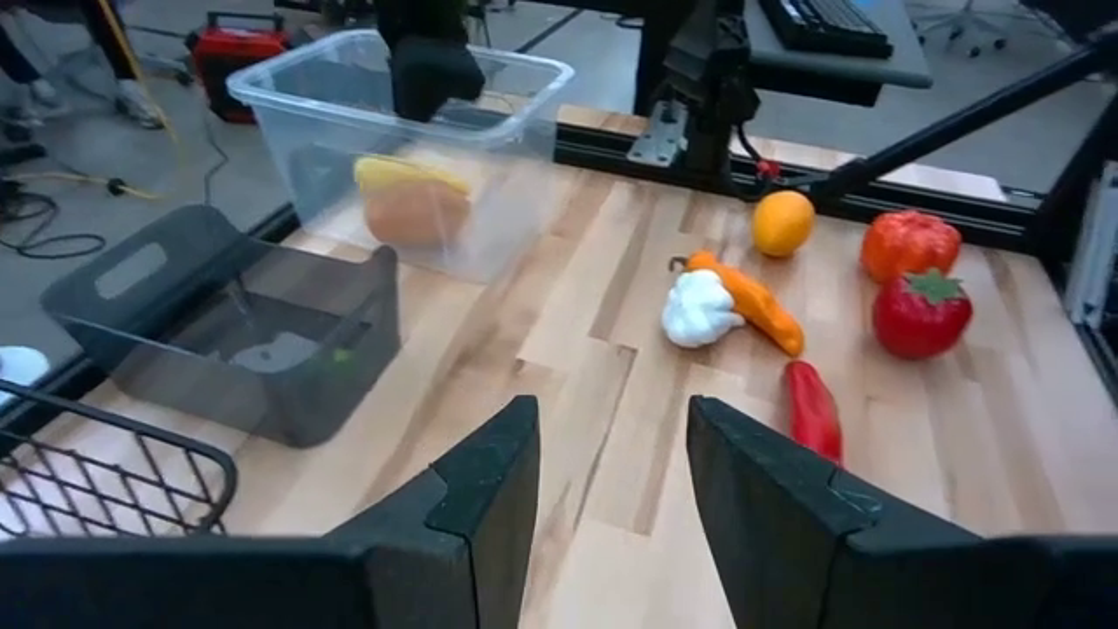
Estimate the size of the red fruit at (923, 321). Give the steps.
Physical span ≈ 6.4 cm
Endpoints: (916, 275), (929, 357)
Span in the image = sqrt((929 - 916)^2 + (357 - 275)^2) = 83 px
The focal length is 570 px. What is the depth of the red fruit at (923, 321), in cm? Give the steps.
Depth = focal length * physical span / span in the image = 570 * 6.4 / 83 = 44.0 cm
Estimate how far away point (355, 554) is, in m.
0.035
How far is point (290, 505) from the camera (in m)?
0.343
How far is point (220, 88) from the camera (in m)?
2.661
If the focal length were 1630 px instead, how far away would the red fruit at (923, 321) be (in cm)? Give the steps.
Depth = focal length * physical span / span in the image = 1630 * 6.4 / 83 = 125.7 cm
